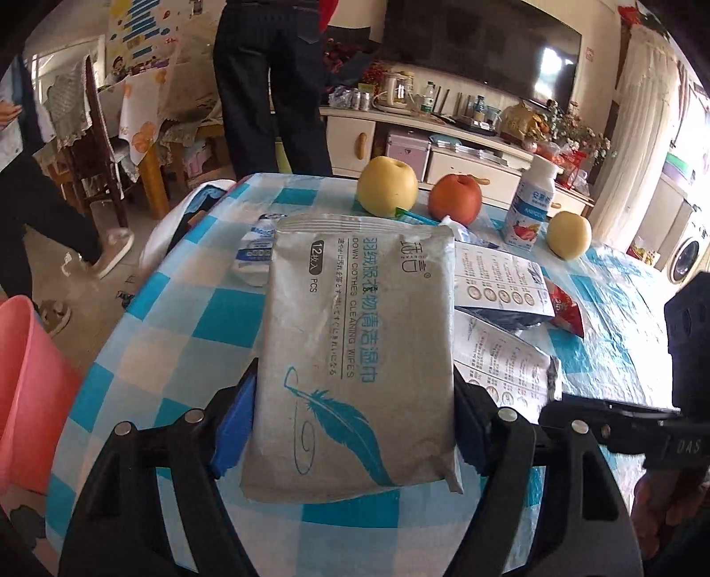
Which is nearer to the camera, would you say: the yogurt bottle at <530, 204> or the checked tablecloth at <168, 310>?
the checked tablecloth
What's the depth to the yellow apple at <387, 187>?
roughly 0.312 m
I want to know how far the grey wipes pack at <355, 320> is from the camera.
roughly 0.109 m
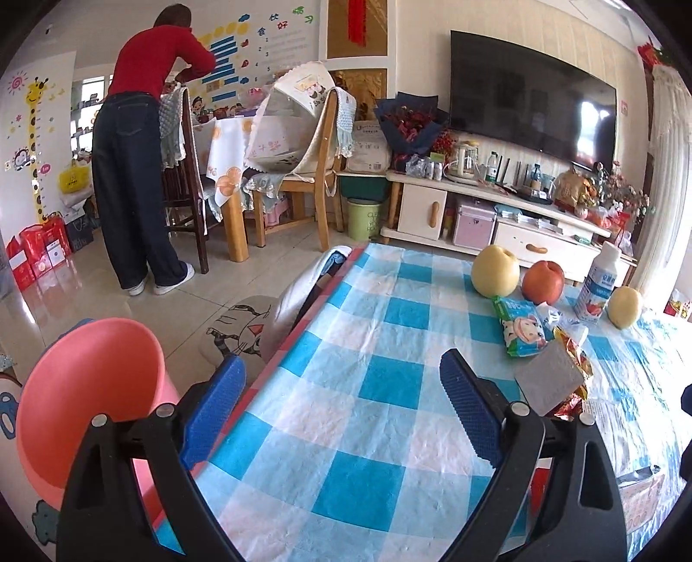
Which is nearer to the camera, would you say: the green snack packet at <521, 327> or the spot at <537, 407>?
the spot at <537, 407>
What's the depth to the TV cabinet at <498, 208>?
roughly 1.307 m
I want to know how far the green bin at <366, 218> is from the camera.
roughly 1.573 m
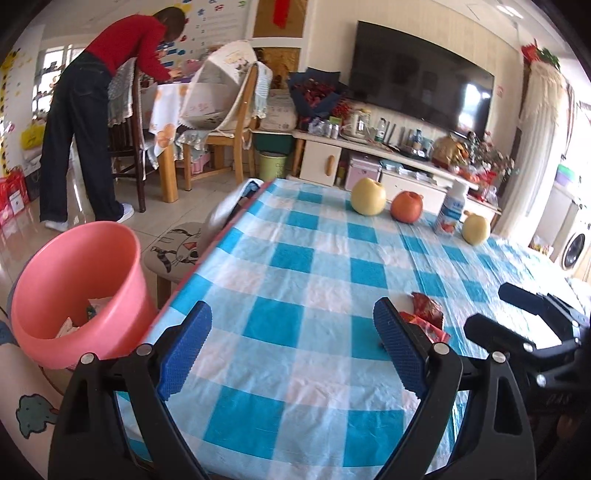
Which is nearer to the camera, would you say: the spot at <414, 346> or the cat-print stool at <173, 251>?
the spot at <414, 346>
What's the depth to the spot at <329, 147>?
roughly 1.416 m
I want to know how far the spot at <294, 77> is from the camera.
roughly 1.311 m
